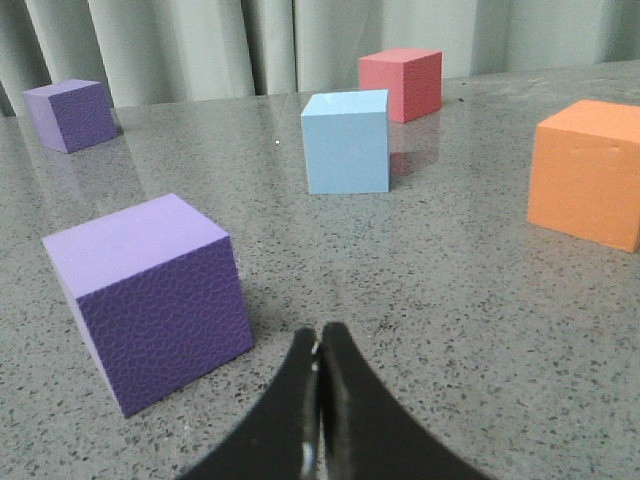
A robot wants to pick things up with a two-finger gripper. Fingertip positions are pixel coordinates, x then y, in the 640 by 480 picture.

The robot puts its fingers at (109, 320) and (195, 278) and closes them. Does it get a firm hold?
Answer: No

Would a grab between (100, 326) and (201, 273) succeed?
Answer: No

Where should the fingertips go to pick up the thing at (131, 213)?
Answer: [[45, 335], [241, 262]]

